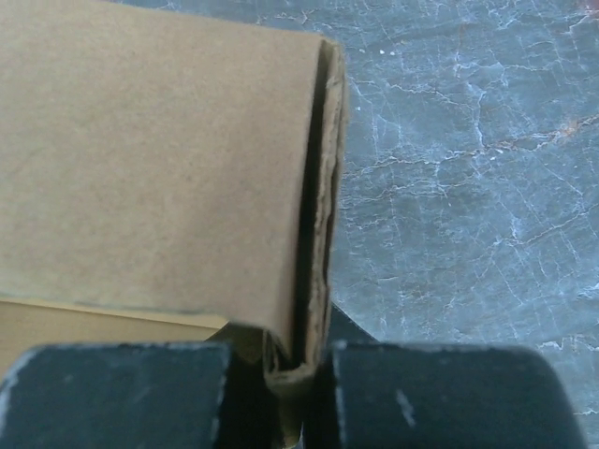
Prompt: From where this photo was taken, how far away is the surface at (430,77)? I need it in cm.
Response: 24 cm.

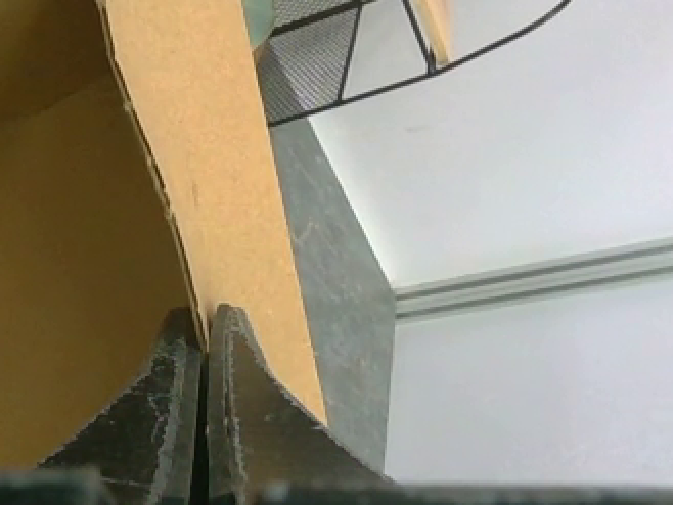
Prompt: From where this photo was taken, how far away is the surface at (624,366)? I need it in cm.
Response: 79 cm.

